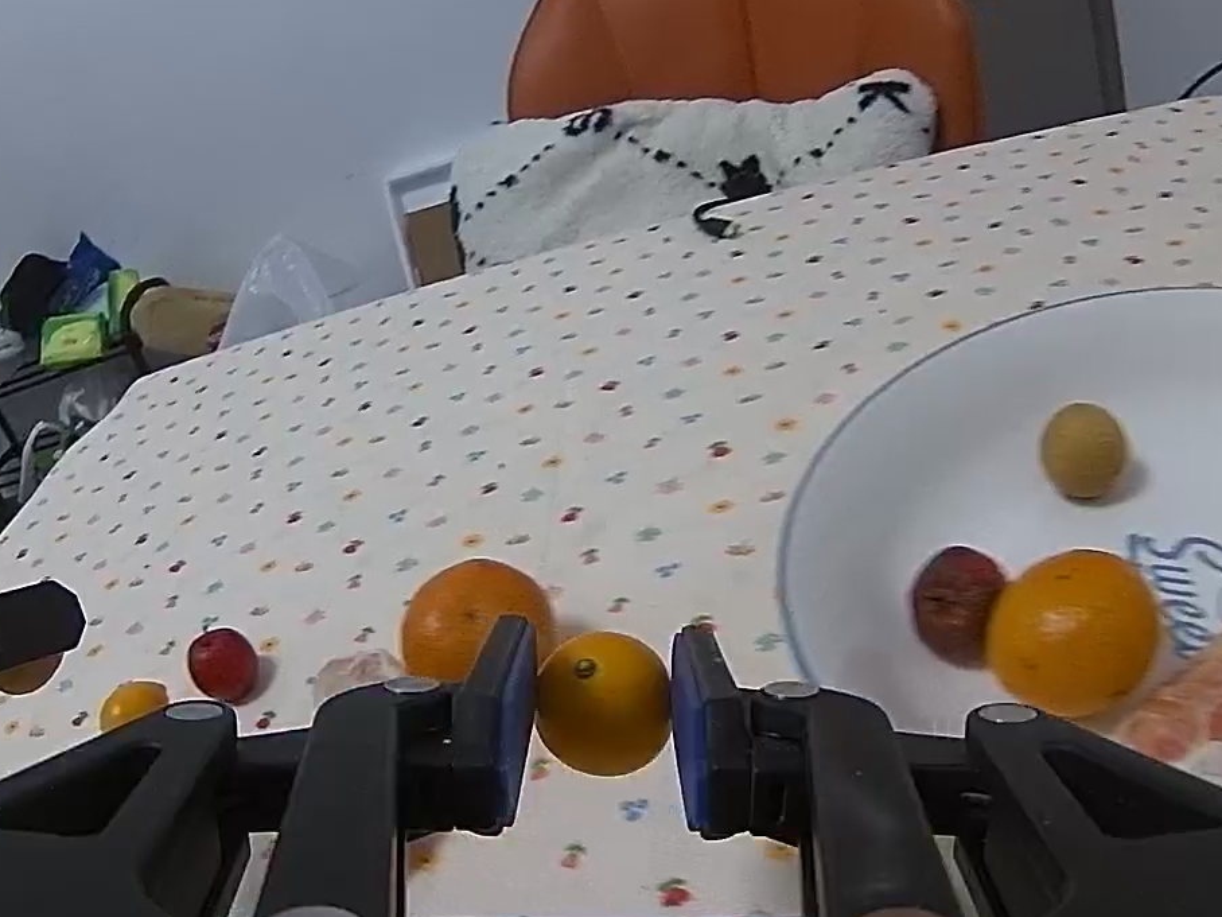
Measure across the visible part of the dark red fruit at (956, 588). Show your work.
True size: about 2.8 cm
Edges: (937, 658), (968, 546)
Apparent size = sqrt((968 - 937)^2 + (658 - 546)^2) = 116 px
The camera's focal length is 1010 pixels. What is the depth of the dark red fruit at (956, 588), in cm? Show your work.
Distance from the camera = focal length * true size / apparent size = 1010 * 2.8 / 116 = 24.4 cm
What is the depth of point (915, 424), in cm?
28.3
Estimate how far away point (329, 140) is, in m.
1.782
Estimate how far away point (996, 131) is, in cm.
173.3
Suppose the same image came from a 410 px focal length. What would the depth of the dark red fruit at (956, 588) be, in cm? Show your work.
Distance from the camera = focal length * true size / apparent size = 410 * 2.8 / 116 = 9.9 cm
